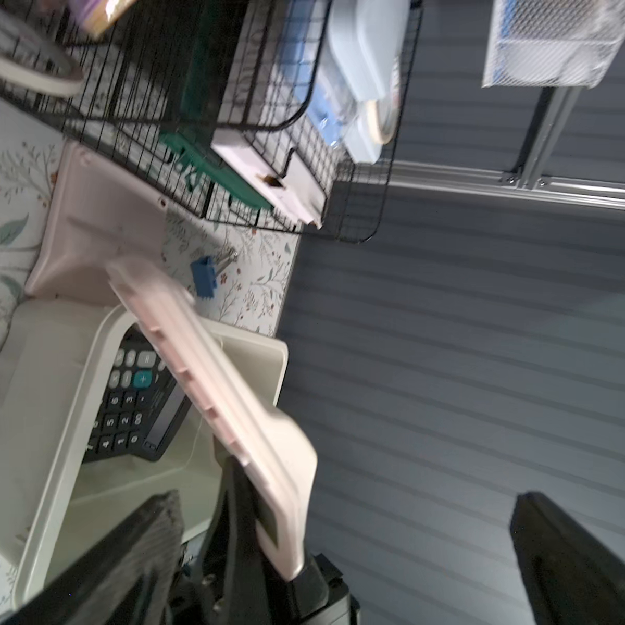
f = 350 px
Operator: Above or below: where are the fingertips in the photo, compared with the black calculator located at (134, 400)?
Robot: below
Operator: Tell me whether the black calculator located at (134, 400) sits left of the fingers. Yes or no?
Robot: yes
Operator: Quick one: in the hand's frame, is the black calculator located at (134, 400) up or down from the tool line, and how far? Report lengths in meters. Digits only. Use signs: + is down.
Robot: 0.174
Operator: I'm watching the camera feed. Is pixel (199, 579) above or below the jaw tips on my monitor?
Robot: below
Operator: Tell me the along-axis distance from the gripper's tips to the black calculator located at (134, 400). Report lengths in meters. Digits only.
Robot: 0.249
